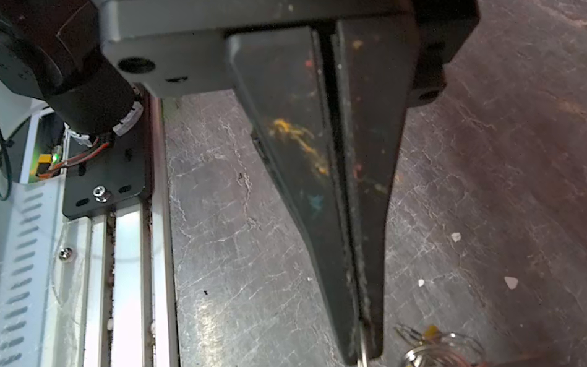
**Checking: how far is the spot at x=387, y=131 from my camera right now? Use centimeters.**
10.0

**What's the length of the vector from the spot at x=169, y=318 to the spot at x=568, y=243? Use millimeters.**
294

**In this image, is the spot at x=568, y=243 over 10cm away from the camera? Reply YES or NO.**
YES.

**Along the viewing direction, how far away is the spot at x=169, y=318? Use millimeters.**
324

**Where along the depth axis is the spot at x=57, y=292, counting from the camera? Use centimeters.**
35.4

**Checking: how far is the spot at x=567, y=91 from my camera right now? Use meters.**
0.341

